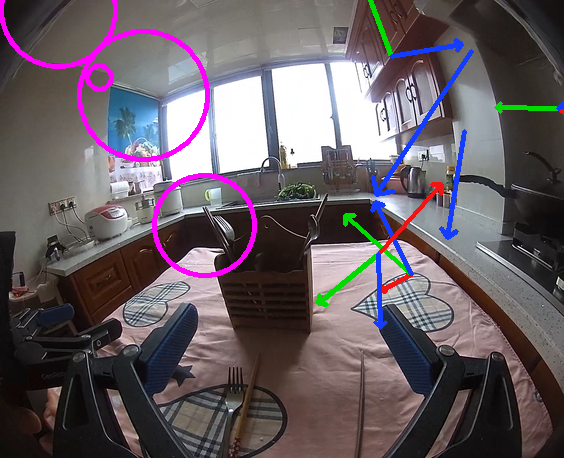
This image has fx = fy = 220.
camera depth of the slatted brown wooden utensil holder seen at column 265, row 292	332 mm
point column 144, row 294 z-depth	492 mm
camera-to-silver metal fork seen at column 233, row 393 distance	227 mm
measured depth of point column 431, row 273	444 mm
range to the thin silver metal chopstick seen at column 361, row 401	196 mm
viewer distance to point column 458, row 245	461 mm
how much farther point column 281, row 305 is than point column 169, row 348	258 mm
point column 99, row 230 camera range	1008 mm
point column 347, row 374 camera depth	241 mm
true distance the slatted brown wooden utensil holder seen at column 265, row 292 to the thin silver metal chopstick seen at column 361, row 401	213 mm
